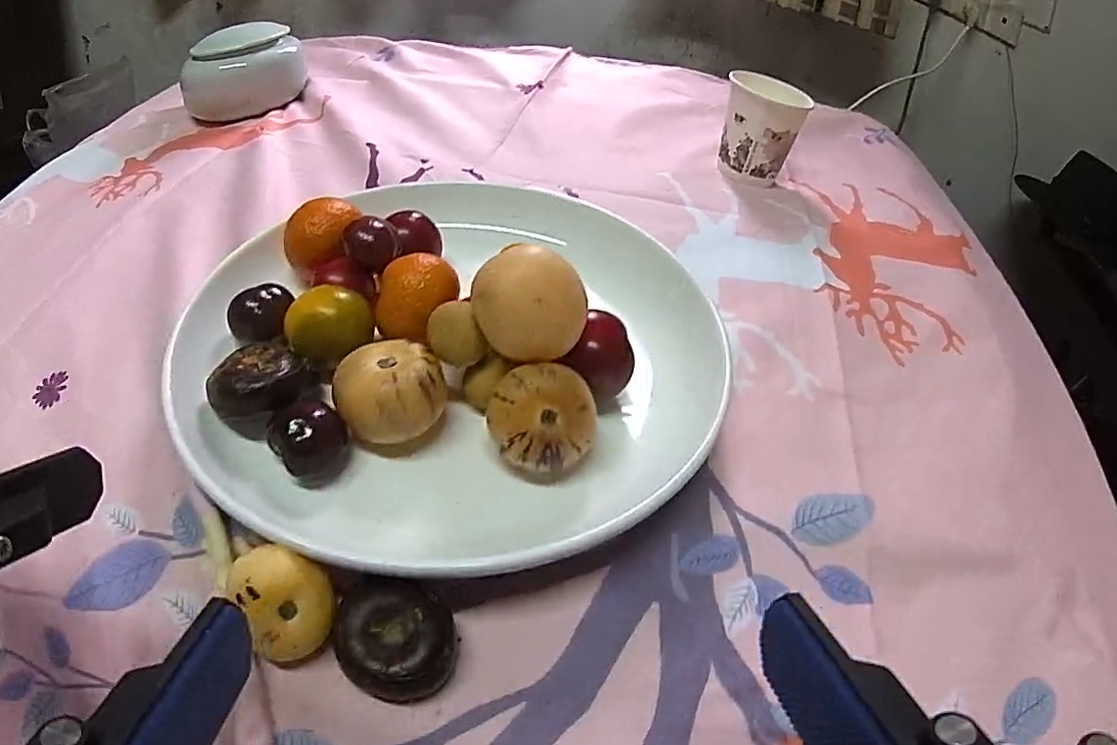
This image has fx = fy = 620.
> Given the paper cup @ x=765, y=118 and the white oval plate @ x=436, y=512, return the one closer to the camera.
The white oval plate.
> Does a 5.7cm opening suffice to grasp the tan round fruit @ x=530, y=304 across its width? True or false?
True.
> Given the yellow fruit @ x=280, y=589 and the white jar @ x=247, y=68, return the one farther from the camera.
The white jar.
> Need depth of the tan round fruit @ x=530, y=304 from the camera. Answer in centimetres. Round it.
22cm.
